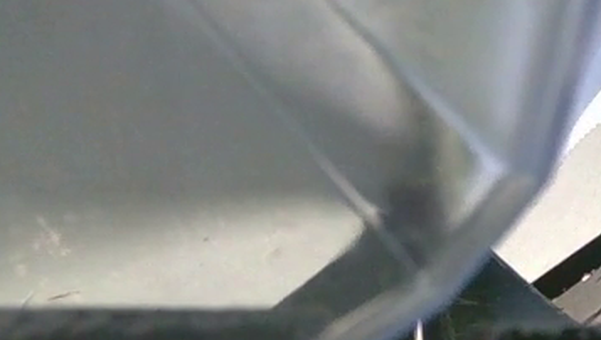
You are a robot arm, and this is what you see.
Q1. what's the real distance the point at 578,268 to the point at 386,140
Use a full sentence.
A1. Taking depth into account, the point at 578,268 and the point at 386,140 are 152 mm apart.

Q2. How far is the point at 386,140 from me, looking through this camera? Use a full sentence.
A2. The depth of the point at 386,140 is 131 mm.

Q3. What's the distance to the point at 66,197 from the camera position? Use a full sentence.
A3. From the viewpoint of this photo, the point at 66,197 is 103 mm away.

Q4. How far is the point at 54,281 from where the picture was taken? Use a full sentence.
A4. The point at 54,281 is at a depth of 113 mm.

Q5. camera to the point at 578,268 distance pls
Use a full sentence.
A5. The z-distance from the camera to the point at 578,268 is 251 mm.

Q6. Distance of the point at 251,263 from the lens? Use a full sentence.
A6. Measured from the camera, the point at 251,263 is 136 mm away.

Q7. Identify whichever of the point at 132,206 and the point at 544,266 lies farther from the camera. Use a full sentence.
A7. Between the point at 132,206 and the point at 544,266, the more distant from the lens is the point at 544,266.

